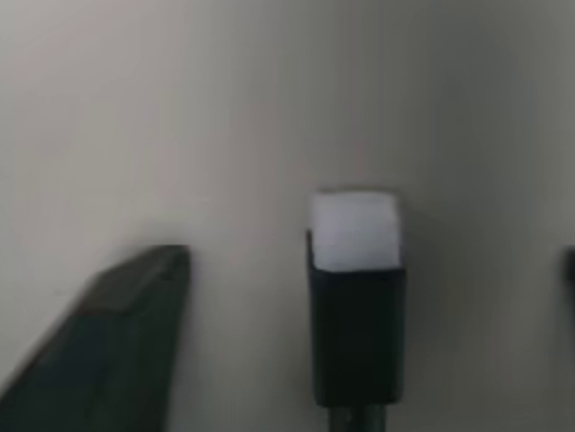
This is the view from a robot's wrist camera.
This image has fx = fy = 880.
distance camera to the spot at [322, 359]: 11.4 centimeters.
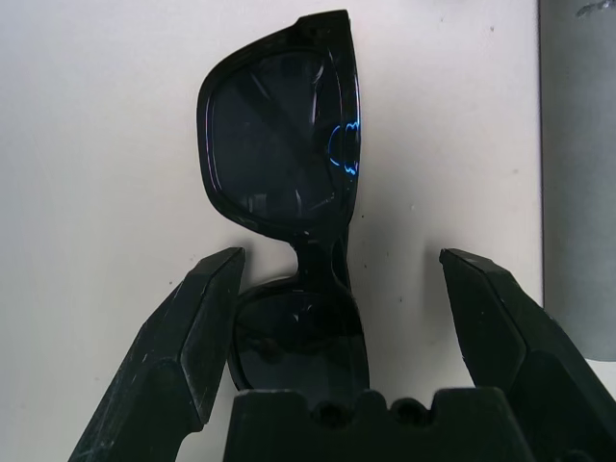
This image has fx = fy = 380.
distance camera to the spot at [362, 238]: 14.0 centimeters.
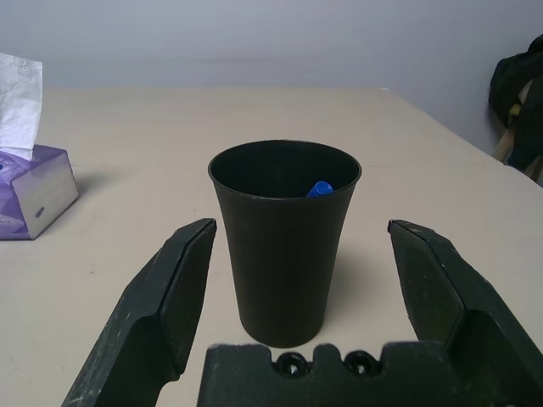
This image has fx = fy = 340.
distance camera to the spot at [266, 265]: 18.0 centimeters.
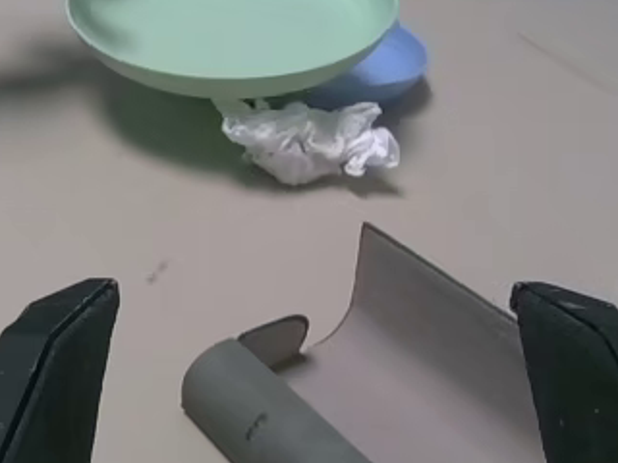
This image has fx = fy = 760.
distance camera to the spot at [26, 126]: 40.2 centimeters.
